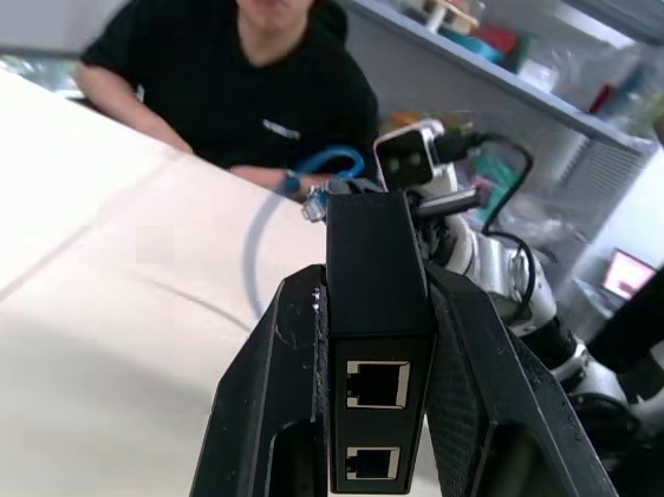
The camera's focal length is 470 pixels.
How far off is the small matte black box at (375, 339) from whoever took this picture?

Looks like 7.7cm.

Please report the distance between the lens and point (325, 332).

7.1cm or so.

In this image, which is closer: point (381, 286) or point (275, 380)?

That's point (275, 380).

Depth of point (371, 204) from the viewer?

Point (371, 204) sits about 10.7cm away.

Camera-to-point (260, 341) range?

That's 6.9cm.

